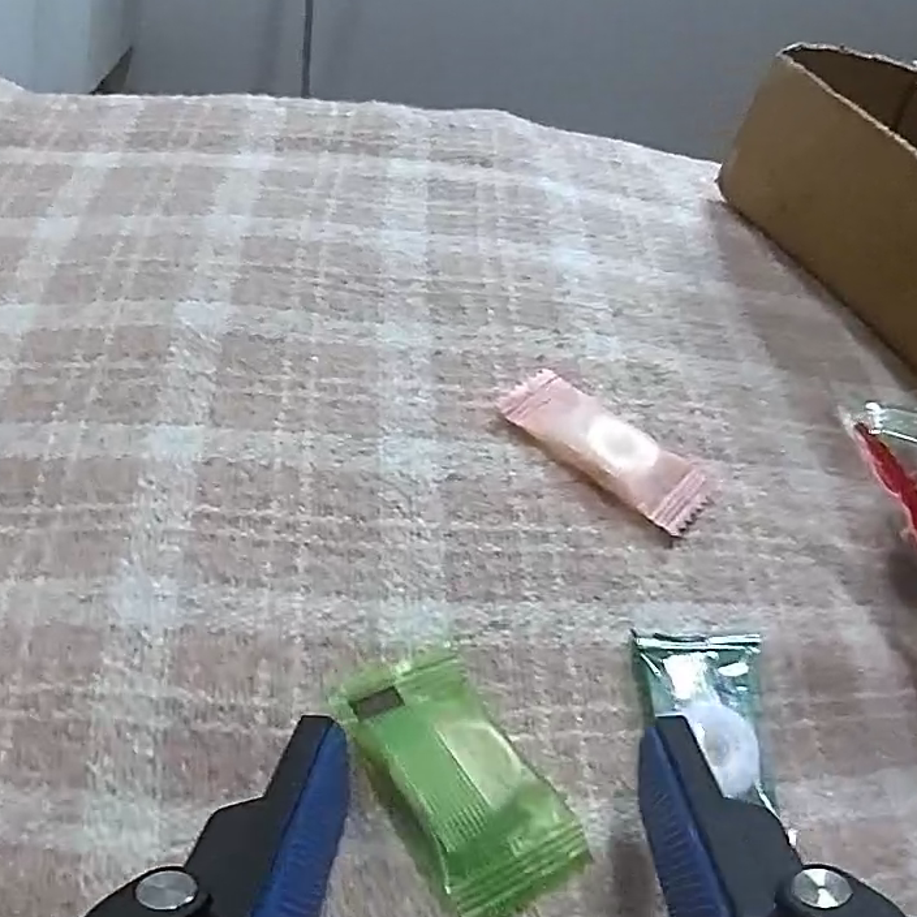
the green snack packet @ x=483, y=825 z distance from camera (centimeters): 11
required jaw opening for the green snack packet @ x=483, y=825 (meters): 0.02
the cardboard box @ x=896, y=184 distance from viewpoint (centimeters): 20
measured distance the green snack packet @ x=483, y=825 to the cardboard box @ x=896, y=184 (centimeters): 21
